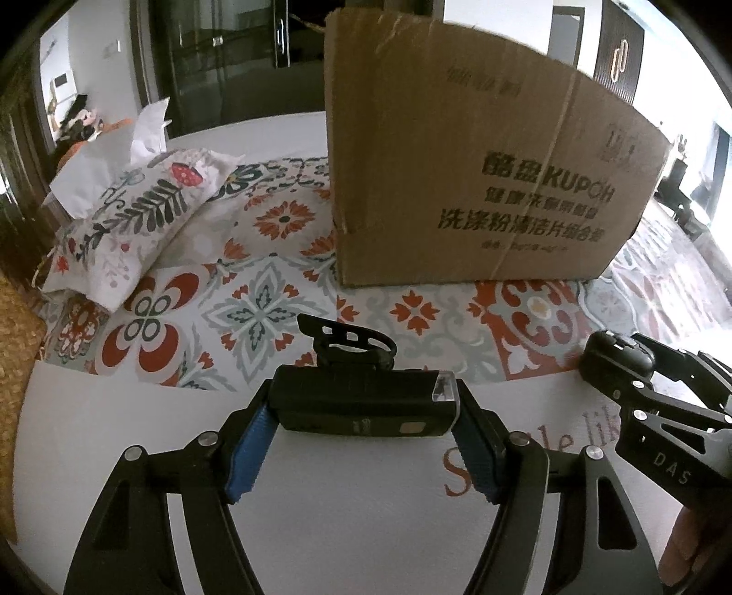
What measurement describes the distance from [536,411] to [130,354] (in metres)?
0.255

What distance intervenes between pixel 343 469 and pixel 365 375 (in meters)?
0.049

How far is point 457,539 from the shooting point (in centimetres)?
9.0

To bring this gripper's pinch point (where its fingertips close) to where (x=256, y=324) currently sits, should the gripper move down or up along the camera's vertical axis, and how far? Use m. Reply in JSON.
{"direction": "up", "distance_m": 0.027}

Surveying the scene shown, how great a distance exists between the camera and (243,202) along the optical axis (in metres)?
0.243

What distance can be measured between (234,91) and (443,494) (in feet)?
2.611

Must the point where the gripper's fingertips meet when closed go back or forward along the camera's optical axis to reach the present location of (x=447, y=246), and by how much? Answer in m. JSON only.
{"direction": "forward", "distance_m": 0.021}

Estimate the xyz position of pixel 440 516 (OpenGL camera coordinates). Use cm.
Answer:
(3.5, -9.2, -9.8)

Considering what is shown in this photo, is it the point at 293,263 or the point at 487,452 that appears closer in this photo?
the point at 487,452

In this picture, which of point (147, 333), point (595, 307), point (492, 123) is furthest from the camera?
point (595, 307)

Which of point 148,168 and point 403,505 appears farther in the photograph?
point 148,168

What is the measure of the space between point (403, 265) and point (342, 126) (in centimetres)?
8.8

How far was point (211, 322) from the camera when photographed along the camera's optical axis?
0.158 m

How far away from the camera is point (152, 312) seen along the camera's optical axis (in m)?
0.162

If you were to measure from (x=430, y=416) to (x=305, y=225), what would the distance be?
178mm

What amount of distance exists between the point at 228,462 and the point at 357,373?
0.057 metres

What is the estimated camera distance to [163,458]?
62mm

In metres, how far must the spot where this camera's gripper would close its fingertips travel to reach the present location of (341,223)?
0.078

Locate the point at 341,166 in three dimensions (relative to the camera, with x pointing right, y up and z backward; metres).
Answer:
(-0.009, 0.061, -0.108)

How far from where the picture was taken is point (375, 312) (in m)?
0.166

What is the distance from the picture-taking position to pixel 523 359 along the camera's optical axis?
0.147 meters

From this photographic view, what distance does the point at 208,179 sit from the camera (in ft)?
0.750

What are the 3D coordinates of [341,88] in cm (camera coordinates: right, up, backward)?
(-0.8, 8.2, -8.0)

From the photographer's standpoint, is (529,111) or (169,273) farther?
(169,273)

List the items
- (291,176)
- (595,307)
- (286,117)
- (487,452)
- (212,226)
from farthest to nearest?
(286,117)
(291,176)
(212,226)
(595,307)
(487,452)

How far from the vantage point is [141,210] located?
16.1 centimetres

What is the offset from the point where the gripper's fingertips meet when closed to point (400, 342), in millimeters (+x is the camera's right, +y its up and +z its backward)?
(21, 17, -23)
